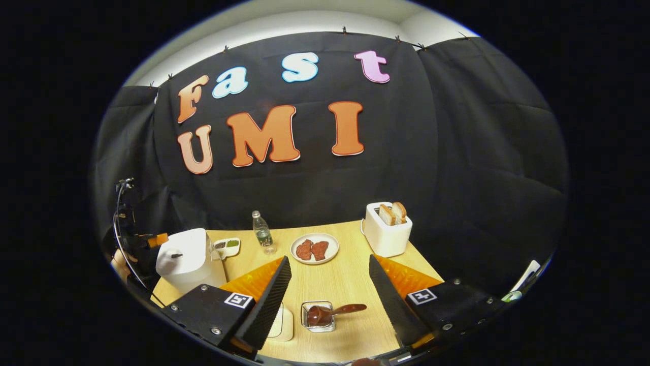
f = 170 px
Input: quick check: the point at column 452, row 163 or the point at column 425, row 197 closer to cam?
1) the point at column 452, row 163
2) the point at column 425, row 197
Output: 1)
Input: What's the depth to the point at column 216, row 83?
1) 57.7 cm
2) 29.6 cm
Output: 1)
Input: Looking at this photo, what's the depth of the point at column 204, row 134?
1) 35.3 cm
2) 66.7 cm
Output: 2)
